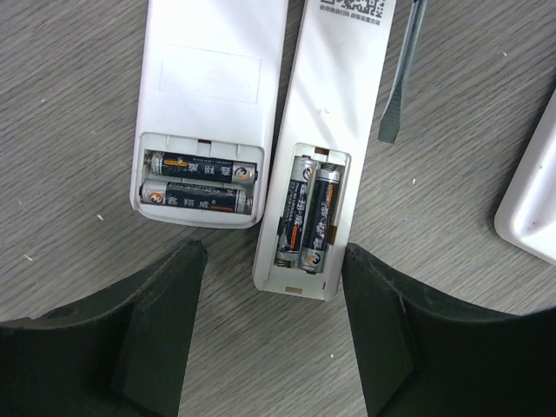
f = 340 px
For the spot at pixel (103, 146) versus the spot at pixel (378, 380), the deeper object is the spot at pixel (103, 146).
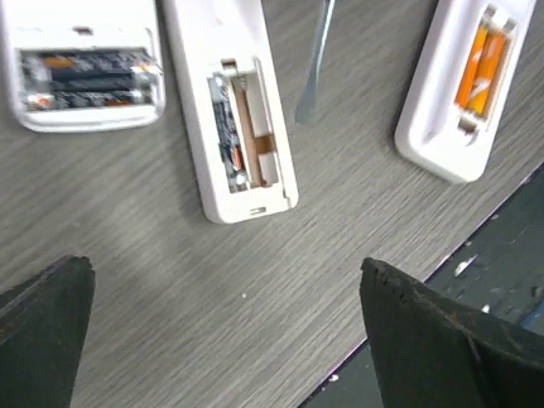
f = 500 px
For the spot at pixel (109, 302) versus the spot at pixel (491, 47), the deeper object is the spot at pixel (491, 47).
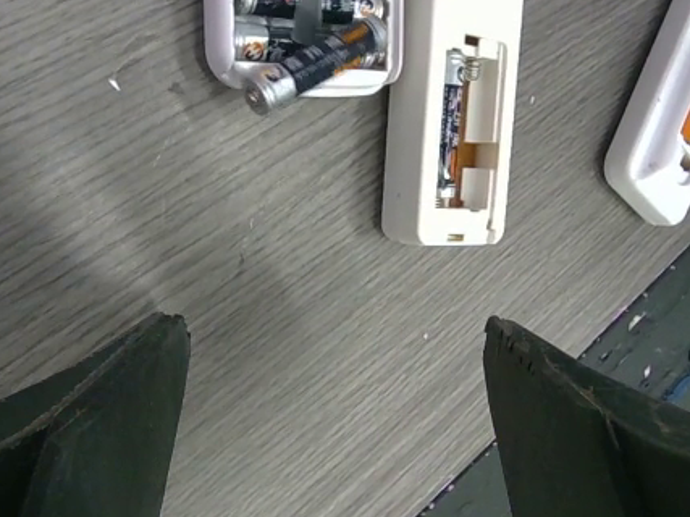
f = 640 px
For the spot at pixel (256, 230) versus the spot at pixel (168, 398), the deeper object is the spot at pixel (256, 230).
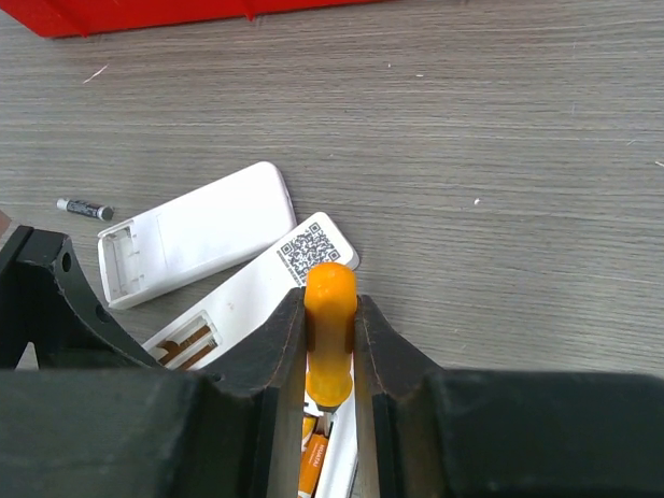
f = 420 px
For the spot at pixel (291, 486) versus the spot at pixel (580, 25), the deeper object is the spot at pixel (580, 25).
